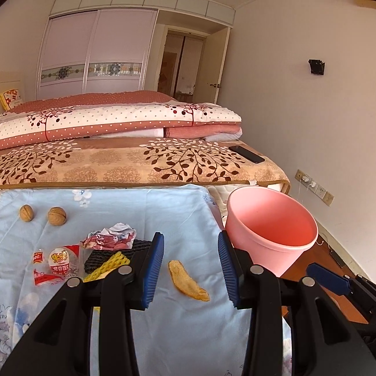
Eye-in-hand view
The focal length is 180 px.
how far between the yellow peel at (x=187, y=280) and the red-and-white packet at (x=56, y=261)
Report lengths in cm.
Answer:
18.9 centimetres
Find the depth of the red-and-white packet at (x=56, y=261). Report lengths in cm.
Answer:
18.1 centimetres
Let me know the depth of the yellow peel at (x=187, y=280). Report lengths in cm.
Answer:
21.9 centimetres
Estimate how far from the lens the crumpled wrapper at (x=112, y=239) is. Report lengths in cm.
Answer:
23.9 centimetres
